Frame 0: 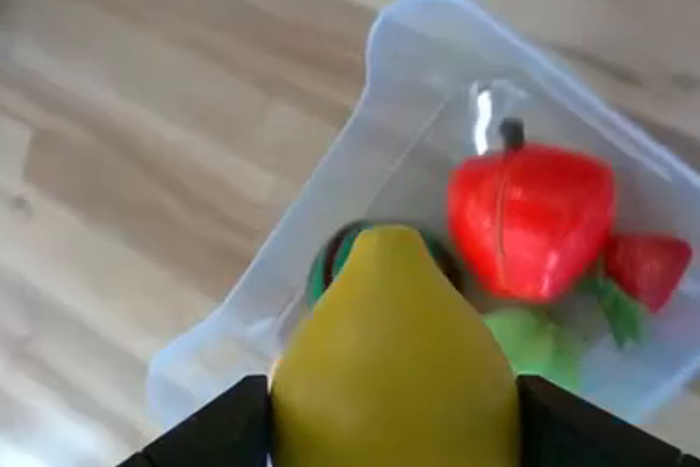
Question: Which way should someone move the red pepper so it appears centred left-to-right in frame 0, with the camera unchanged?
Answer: Left

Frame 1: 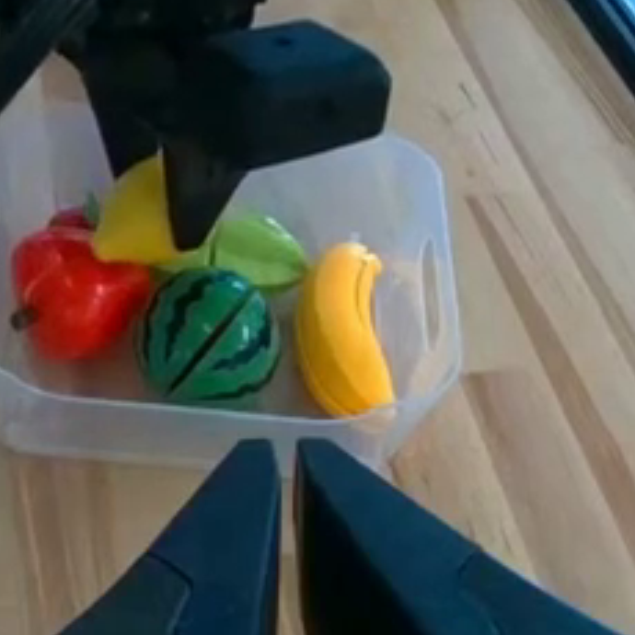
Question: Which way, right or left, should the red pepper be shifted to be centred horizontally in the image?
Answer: Right

